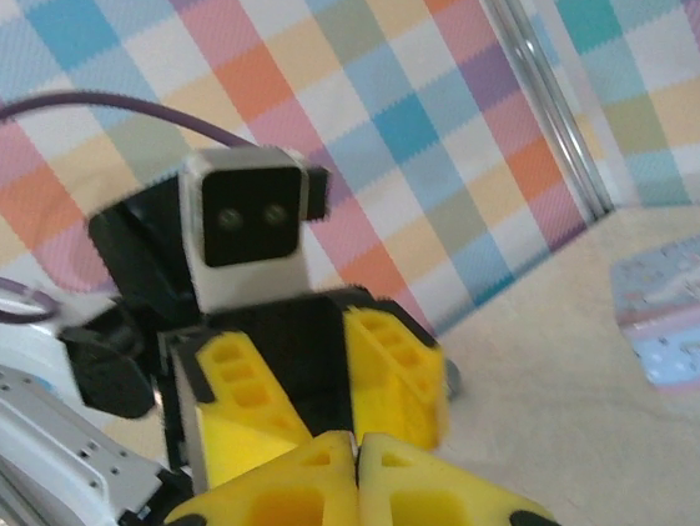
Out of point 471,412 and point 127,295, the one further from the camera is point 471,412.
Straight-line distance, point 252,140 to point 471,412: 19.3 inches.
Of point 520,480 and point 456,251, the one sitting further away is point 456,251.
